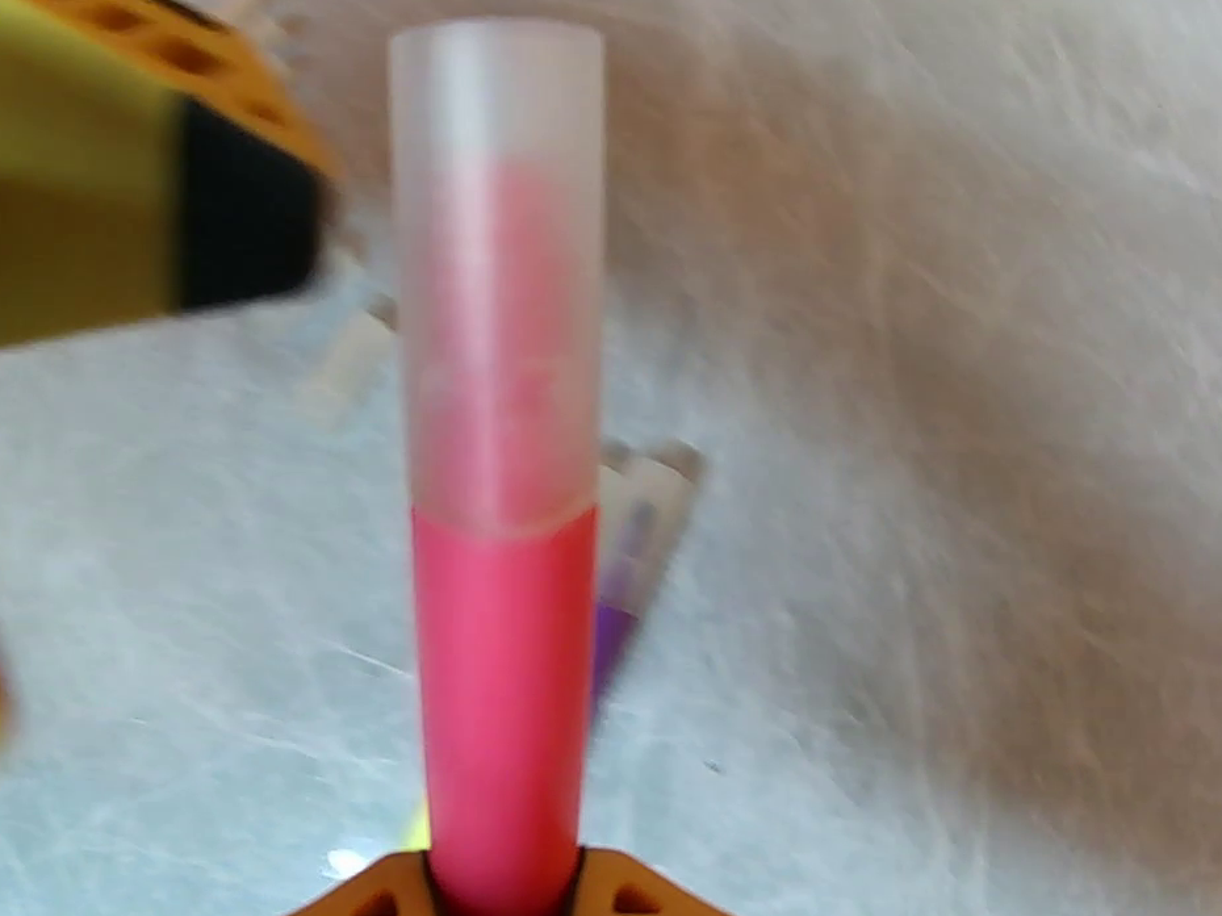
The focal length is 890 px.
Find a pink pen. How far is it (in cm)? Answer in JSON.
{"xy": [494, 103], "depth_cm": 5.4}
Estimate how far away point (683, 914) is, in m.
0.074
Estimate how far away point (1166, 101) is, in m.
0.188
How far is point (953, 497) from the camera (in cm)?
18.8
